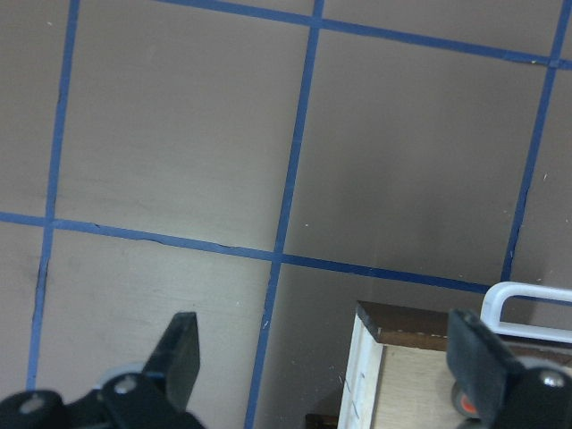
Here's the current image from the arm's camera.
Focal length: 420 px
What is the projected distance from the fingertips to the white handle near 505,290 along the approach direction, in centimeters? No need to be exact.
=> 12 centimeters
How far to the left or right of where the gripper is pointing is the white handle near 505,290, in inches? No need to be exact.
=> 5 inches to the right
